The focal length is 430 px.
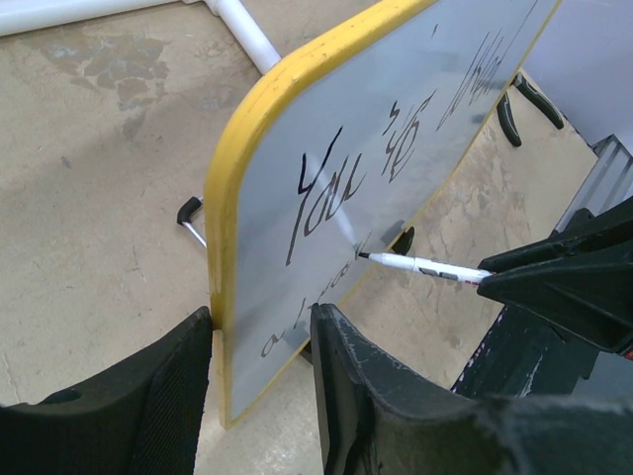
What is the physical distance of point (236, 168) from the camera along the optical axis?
8.5 cm

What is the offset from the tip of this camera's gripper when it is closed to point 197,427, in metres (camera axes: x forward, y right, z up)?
(-0.027, -0.018, -0.029)

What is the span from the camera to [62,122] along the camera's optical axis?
13.07 inches

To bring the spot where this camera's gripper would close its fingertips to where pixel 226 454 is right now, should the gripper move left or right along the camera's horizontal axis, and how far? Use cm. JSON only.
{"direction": "left", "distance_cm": 4.9}

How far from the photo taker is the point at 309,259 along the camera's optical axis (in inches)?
6.98

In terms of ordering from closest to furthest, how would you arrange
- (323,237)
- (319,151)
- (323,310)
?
(319,151) < (323,310) < (323,237)

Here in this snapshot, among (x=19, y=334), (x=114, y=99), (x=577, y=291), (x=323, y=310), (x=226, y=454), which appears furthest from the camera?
(x=114, y=99)

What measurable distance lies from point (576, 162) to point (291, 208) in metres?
0.65

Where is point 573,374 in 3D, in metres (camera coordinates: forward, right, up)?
(0.474, 0.279, -0.149)

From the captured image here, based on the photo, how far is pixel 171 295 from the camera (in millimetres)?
324

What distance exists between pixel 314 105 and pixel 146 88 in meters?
0.34

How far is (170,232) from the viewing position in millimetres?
341

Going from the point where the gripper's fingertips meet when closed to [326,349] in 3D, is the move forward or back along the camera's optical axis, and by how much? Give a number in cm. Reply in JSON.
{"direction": "back", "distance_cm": 3.0}

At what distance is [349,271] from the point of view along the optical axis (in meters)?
0.29

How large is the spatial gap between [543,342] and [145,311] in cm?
41.4

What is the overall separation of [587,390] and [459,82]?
1.413 ft

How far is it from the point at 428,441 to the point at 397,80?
0.366 feet

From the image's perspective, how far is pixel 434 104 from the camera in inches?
7.47

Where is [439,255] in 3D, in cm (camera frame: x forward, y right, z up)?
(46.1, 13.1, -2.0)

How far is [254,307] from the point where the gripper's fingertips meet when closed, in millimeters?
11

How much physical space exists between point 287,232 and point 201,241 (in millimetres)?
232

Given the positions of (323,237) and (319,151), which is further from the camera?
(323,237)

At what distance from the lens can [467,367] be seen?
1.399 ft

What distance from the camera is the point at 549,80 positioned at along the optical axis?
70.6 cm

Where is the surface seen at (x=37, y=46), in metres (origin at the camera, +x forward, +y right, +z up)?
(0.344, -0.236, 0.162)

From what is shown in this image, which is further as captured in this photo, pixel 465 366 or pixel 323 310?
pixel 465 366

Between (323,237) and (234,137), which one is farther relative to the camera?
(323,237)
